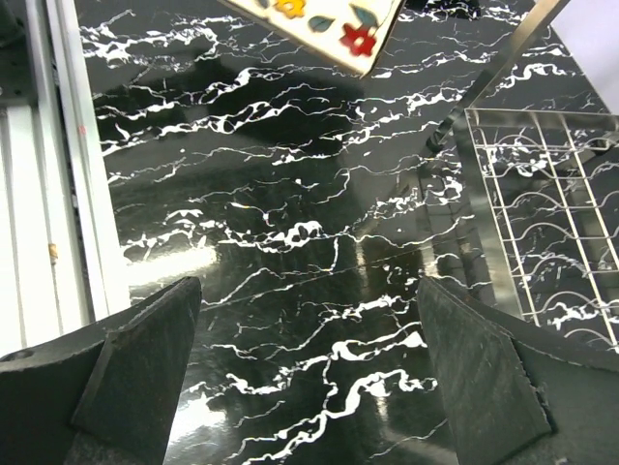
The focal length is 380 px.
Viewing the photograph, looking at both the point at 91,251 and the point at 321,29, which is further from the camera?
the point at 321,29

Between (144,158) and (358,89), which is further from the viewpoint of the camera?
(358,89)

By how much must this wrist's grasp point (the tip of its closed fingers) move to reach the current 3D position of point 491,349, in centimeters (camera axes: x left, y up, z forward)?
(-4.4, -0.7, -6.0)

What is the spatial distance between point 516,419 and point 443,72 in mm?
553

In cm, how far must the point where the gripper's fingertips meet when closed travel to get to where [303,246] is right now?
25.5

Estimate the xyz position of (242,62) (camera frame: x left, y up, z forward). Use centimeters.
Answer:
(9.1, 22.1, 48.0)

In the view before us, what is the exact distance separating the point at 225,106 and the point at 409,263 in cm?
28.3

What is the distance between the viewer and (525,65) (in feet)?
1.884

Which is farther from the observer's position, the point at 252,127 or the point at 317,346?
the point at 252,127

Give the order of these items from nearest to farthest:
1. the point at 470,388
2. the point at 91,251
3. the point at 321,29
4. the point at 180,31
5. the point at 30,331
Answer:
the point at 470,388 → the point at 30,331 → the point at 91,251 → the point at 321,29 → the point at 180,31

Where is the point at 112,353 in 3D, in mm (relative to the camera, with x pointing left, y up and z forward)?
(45, -26, 84)

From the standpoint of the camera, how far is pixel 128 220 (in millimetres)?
381

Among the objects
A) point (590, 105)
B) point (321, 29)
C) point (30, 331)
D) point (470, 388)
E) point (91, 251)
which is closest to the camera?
point (470, 388)

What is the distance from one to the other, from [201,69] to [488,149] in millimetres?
383

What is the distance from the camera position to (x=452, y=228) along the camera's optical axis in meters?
0.445

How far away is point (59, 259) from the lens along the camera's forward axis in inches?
14.03

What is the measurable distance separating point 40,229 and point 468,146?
1.455ft

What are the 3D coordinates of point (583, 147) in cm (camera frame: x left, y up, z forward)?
(-38.3, 12.6, 53.0)

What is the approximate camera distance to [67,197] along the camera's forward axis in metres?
0.383

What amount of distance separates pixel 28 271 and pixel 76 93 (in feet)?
0.695

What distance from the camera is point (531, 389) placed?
0.073 m

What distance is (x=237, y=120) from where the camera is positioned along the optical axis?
1.466 feet

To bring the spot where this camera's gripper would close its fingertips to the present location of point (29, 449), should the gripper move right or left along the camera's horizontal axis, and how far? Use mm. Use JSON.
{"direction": "left", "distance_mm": 46}

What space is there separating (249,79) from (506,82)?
1.231 feet

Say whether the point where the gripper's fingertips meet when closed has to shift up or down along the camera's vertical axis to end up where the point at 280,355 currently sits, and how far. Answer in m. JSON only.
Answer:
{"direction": "down", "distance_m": 0.093}

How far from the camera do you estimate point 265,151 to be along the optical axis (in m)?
0.439

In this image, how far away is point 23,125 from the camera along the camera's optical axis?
1.301 feet
